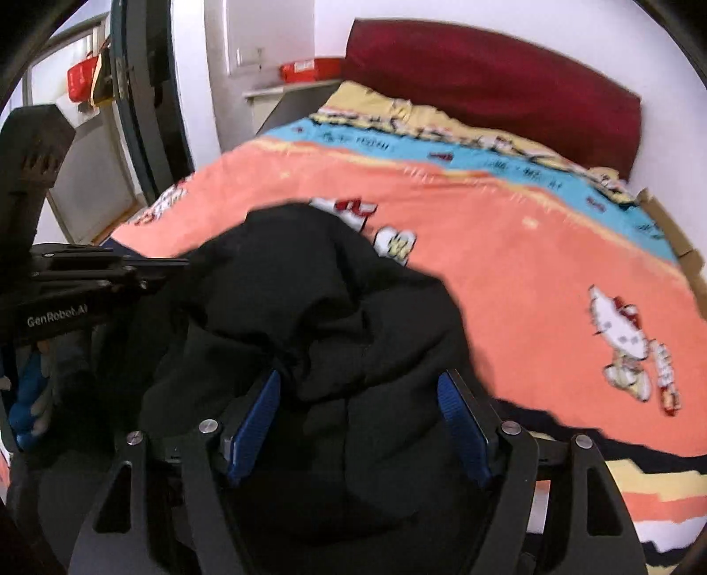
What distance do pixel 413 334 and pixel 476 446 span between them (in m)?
0.085

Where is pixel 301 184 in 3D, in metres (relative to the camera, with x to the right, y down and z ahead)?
(-0.117, -0.237, 0.512)

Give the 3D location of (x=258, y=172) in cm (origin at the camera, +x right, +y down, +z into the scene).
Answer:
(-23.6, -30.3, 56.1)

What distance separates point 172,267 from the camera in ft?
0.447

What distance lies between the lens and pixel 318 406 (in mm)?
139

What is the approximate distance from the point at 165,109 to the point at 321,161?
1890mm

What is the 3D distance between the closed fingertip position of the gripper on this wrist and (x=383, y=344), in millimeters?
26

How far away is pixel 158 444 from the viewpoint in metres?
0.061

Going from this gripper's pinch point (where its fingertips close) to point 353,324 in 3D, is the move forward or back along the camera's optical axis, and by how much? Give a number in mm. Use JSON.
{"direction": "forward", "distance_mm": 25}

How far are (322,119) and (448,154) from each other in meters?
0.564

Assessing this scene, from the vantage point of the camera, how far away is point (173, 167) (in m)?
1.578

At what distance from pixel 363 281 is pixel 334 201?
328 millimetres

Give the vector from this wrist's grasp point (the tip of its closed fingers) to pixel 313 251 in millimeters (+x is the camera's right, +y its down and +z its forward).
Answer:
(-28, -66, 33)

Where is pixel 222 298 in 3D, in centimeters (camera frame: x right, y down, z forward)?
(-8.2, -0.2, 15.0)

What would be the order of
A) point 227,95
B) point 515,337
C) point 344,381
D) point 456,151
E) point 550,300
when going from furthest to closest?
point 227,95 → point 456,151 → point 550,300 → point 515,337 → point 344,381

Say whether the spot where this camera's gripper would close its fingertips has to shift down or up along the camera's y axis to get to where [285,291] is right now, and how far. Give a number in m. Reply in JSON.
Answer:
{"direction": "up", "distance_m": 0.042}

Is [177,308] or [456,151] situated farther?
[456,151]

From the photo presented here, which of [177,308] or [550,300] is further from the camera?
[550,300]

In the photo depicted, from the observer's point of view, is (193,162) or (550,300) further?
(193,162)

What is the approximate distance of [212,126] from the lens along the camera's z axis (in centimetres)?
87.2

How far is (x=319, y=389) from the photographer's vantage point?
0.460 ft

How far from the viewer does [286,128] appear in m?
0.870

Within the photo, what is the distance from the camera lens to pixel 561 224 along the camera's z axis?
1.535ft

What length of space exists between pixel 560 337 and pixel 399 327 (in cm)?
27.0

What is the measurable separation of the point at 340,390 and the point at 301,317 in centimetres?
4.5

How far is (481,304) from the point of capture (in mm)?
315

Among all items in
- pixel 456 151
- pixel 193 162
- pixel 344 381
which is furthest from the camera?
pixel 193 162
